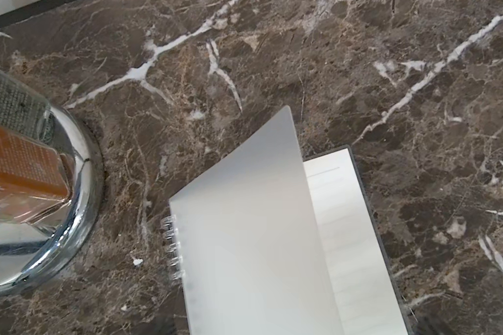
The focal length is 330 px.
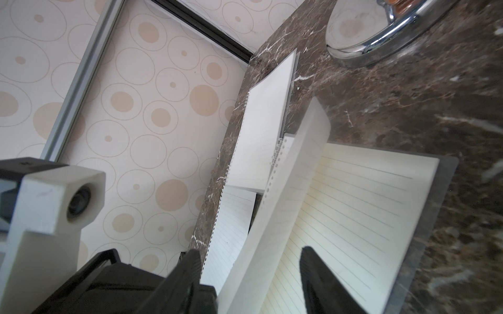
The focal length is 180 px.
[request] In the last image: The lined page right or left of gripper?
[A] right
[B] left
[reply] [A]
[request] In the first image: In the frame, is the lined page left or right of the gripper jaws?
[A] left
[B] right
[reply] [B]
